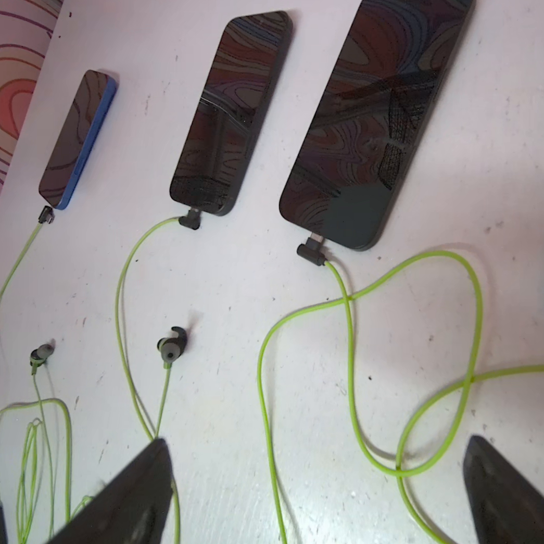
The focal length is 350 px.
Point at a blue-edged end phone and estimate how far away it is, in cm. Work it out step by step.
Position in the image: (95, 92)
Opposite edges: (49, 204), (103, 73)
Size in the image = sqrt((103 - 49)^2 + (204 - 73)^2) = 142 px
True size ≈ 14.8 cm
Distance from the camera = focal length * true size / size in the image = 350 * 14.8 / 142 = 36.5 cm
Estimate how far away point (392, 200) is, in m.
0.190
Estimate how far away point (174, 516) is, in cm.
8.3
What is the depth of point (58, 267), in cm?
36.7
